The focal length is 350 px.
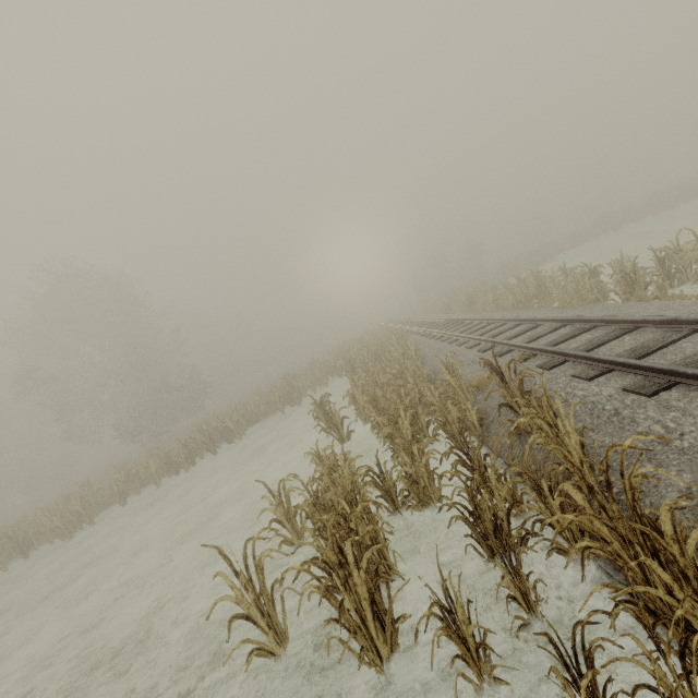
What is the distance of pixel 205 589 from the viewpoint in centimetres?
722

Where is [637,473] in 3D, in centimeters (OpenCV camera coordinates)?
(232, 101, 281)

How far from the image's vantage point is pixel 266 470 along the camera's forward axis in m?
12.9

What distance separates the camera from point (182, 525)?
37.6 feet

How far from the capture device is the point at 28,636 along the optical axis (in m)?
8.85

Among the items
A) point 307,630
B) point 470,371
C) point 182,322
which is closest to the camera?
point 307,630

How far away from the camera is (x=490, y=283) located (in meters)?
26.1

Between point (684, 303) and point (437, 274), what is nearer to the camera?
point (684, 303)

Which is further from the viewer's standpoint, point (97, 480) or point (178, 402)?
point (178, 402)

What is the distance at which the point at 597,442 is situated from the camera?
4.24m

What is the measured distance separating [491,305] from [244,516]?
15.9 m

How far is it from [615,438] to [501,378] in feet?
5.41

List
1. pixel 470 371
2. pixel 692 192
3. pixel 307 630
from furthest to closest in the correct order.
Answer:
pixel 692 192 > pixel 470 371 > pixel 307 630

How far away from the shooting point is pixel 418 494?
590 cm

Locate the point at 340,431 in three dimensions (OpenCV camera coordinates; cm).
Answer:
(-26, 258, 1095)

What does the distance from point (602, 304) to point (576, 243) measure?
2872 cm

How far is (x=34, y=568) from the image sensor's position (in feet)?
47.4

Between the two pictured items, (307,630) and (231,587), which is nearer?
(231,587)

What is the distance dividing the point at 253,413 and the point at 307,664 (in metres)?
19.7
